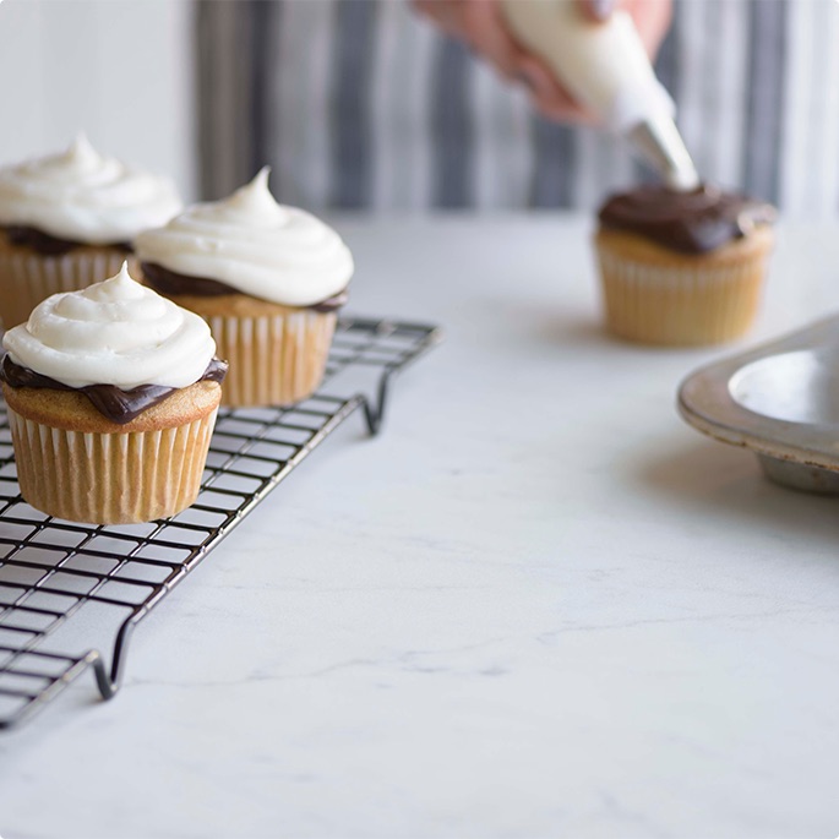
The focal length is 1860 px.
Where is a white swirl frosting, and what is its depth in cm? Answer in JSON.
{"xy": [254, 248], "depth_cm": 63.3}
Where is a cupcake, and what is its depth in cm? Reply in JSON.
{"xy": [256, 288], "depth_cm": 63.5}
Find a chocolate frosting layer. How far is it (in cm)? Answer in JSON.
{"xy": [213, 287], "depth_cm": 63.3}
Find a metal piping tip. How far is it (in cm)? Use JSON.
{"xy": [665, 152], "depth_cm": 75.8}
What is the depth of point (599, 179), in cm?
100.4
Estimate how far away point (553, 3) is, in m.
0.74
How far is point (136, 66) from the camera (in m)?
1.04
